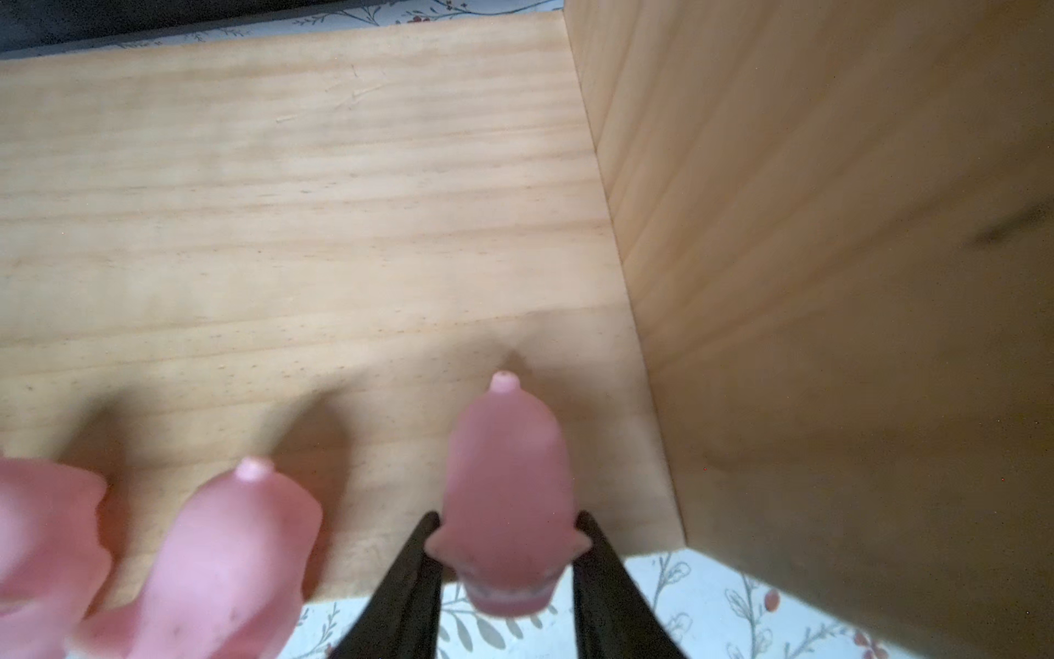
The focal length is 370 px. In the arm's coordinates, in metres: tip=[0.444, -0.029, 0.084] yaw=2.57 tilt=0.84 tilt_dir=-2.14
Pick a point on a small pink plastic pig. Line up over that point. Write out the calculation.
Small pink plastic pig: pixel (506, 539)
Spot straight below the gripper: (503, 531)
Gap right in the picture ≈ 0.001 m
Gap up in the picture ≈ 0.001 m
Picture right, in the arm's axes = (cos(yaw), sin(yaw)) = (cos(2.57), sin(2.57)) = (-0.841, 0.541)
Picture up, in the arm's axes = (-sin(yaw), cos(yaw)) = (-0.541, -0.841)
Move = gap right × picture right + gap up × picture up = 0.001 × (-0.841, 0.541) + 0.001 × (-0.541, -0.841) = (-0.001, 0.000) m
Target = tip + move = (0.444, -0.029) + (-0.001, 0.000) = (0.443, -0.029) m
Distance to move = √((-0.001)² + 0.000²) = 0.001 m
Lined up before the move (within 0.02 m)? 0.001 < 0.02, so yes
